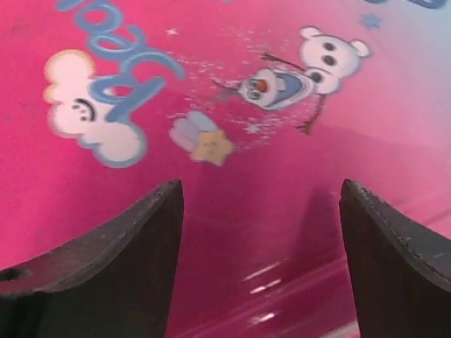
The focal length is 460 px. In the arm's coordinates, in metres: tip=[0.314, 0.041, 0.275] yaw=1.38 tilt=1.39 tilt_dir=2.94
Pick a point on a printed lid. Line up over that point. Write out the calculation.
Printed lid: pixel (235, 30)
Going straight down, the gripper lands at: (254, 206)
Error right in the picture ≈ -0.008 m
Error up in the picture ≈ 0.081 m
Picture right, in the arm's axes = (cos(yaw), sin(yaw)) = (cos(1.38), sin(1.38)) = (0.190, 0.982)
Picture up, in the arm's axes = (-sin(yaw), cos(yaw)) = (-0.982, 0.190)
Move = error right * picture right + error up * picture up = -0.008 * (0.190, 0.982) + 0.081 * (-0.982, 0.190) = (-0.081, 0.008) m
New position = tip + move = (0.314, 0.041) + (-0.081, 0.008) = (0.233, 0.049) m
Length of the move = sqrt((-0.081)^2 + 0.008^2) = 0.081 m
Lined up before the move (within 0.02 m)? 0.081 >= 0.02, so no
